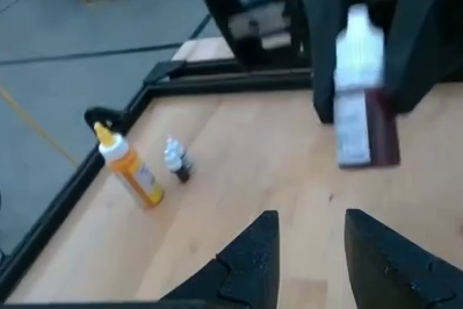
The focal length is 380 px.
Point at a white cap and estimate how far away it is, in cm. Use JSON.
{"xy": [360, 41], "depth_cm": 10.6}
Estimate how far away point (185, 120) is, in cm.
55.7
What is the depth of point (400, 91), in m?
0.10
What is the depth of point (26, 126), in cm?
246.3
